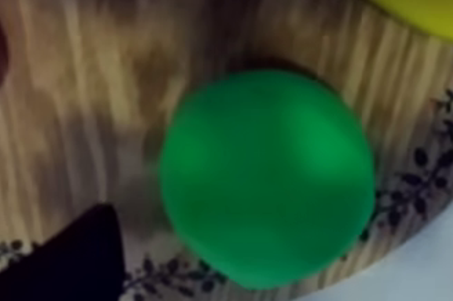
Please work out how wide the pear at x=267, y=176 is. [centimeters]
Probably around 6.7 cm.
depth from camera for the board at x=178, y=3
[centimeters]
The depth is 18.5 cm.
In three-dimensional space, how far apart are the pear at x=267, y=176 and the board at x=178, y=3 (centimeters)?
Roughly 7.5 cm in a straight line.
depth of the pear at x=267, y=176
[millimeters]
Its depth is about 151 mm.
